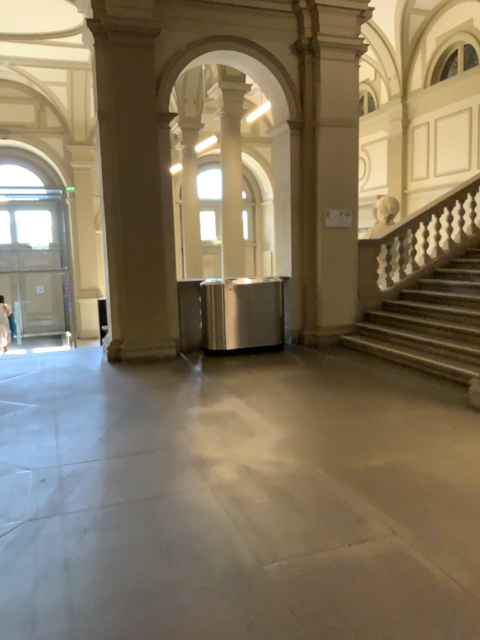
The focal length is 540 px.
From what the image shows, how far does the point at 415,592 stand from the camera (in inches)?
87.4

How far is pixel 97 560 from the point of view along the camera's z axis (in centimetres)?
251

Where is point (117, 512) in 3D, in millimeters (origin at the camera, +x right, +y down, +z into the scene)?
(-678, 1067, 2953)

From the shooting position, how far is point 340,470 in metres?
3.44

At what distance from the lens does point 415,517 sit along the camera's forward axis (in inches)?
111

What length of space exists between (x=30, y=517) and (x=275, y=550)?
137 centimetres

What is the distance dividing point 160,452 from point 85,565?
4.43ft

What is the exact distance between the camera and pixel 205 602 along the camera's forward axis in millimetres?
2195

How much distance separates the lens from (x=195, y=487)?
3.23 m

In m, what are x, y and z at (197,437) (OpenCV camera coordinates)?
(-0.33, 0.91, 4.08)

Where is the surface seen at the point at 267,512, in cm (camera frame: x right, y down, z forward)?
(14, 105, 291)

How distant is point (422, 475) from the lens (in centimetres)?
334

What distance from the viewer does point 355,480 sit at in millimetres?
3289

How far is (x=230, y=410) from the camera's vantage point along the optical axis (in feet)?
15.5

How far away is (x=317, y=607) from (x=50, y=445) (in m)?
2.56
